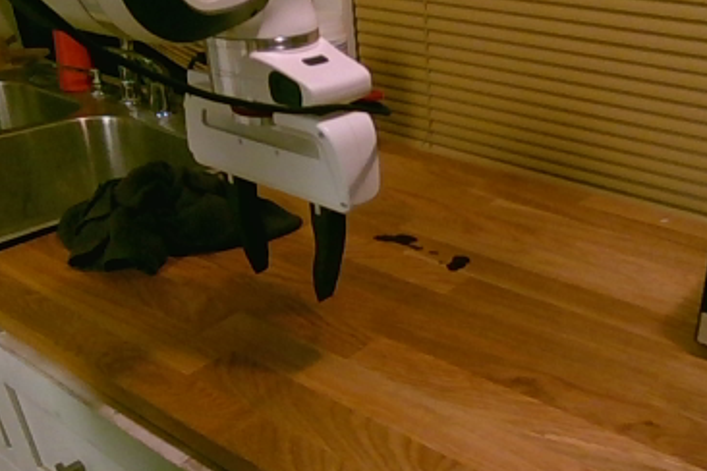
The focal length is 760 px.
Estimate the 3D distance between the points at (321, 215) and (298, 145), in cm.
5.7
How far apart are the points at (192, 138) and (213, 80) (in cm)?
10.5
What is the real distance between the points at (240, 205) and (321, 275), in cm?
10.5
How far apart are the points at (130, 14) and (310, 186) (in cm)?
17.5
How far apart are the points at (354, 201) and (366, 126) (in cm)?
5.7
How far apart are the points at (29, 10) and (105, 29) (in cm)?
6.5
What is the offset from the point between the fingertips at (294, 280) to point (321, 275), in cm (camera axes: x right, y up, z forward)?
3.3, 0.3, -4.7
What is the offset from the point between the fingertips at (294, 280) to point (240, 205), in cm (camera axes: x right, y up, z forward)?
-4.4, 6.6, -1.5
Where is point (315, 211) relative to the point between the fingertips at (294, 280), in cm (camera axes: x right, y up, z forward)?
3.4, 5.3, -7.7
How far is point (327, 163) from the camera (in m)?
0.571
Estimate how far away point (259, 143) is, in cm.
61.2
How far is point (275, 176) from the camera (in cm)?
61.7
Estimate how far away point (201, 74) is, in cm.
64.6
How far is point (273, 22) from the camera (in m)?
0.545
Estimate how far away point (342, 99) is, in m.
0.554
